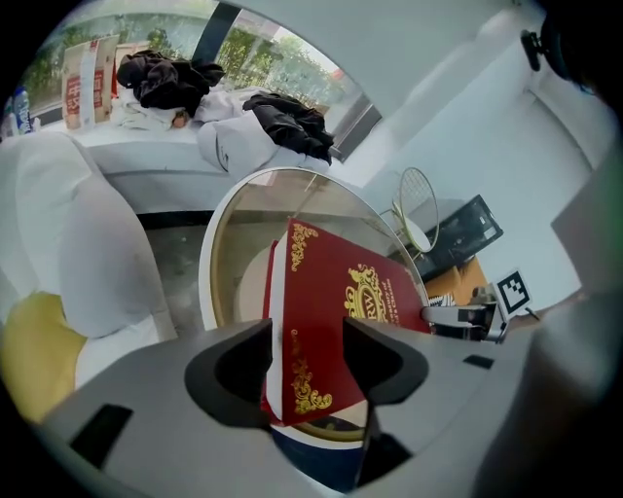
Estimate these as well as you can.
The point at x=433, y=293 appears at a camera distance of 39.5 inches.
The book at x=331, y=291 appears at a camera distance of 5.2 inches.
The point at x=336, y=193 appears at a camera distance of 18.0 inches.
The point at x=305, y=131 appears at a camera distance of 17.9 inches.
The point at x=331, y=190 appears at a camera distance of 17.6 inches.
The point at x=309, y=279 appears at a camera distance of 5.1 inches.
